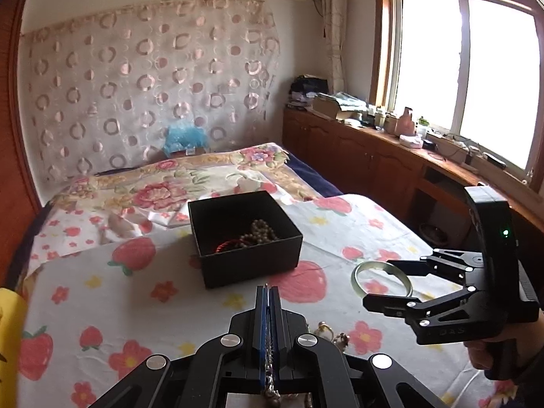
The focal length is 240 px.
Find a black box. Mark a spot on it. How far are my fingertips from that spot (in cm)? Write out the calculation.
Where the fingertips would meet: at (267, 296), depth: about 13.1 cm
Black box: at (220, 220), depth: about 36.6 cm
Ahead = object depth - fingertip depth = 36.6 - 13.1 = 23.5 cm
Right of the fingertips: about -7.4 cm
Down from the fingertips: about -5.7 cm
Straight-line distance = sqrt(ahead^2 + right^2 + down^2) = sqrt(23.5^2 + (-7.4)^2 + (-5.7)^2) = 25.3 cm
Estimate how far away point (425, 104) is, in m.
1.368
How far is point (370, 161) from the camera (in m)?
1.436
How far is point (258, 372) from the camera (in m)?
0.070
